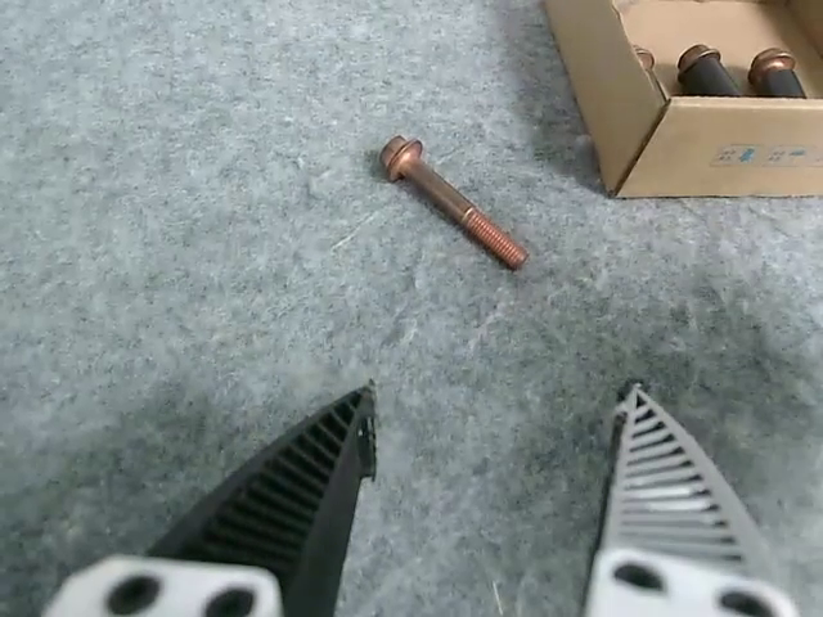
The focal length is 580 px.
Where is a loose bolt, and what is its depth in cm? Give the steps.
Position in the image: (453, 203)
Edge pixels: (387, 143), (512, 269)
Span in the image = √((512 − 387)² + (269 − 143)²) = 177 px
Real span ≈ 7.6 cm
Distance from the camera = focal length × real span / span in the image = 580 × 7.6 / 177 = 24.9 cm
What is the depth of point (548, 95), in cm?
29.2
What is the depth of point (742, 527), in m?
0.084
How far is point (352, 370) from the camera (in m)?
0.206
